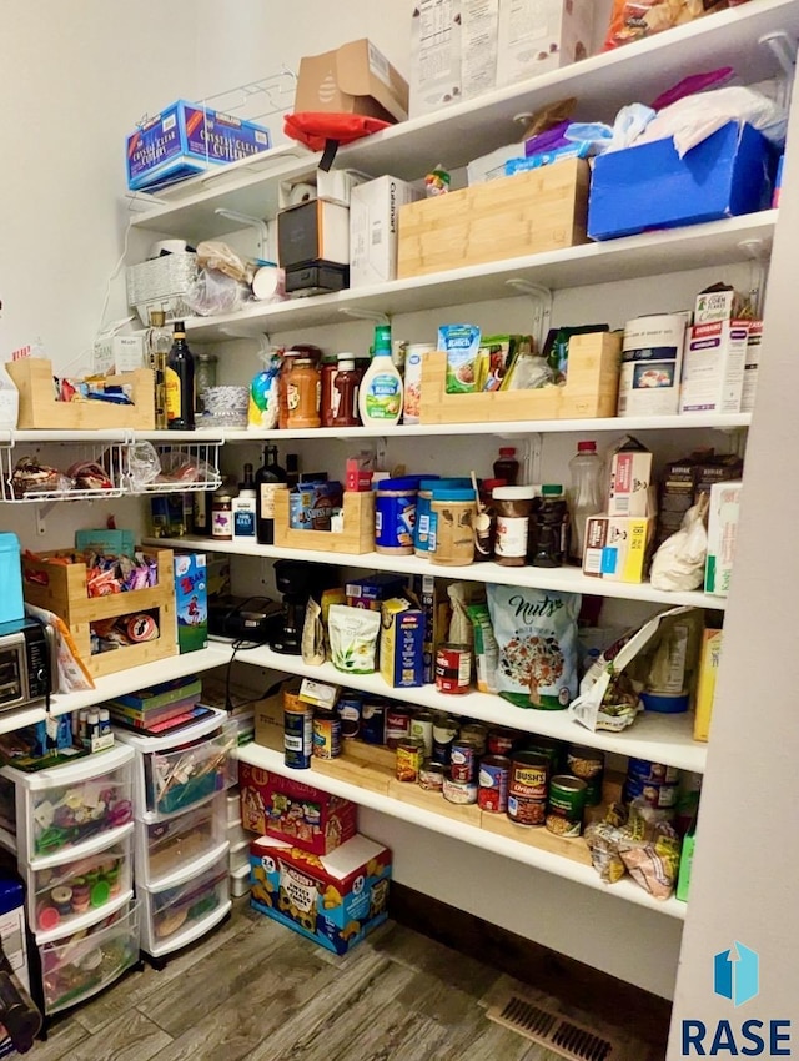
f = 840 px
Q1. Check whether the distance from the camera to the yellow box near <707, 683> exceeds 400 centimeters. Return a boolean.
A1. false

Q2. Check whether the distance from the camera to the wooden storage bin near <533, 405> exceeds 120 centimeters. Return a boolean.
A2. true

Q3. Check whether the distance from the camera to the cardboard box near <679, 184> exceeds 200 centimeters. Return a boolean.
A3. false

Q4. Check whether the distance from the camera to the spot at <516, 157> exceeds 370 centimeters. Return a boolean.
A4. false

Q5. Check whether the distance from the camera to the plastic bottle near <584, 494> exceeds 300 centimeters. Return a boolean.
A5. false

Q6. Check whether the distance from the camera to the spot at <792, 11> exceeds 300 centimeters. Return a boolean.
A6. false

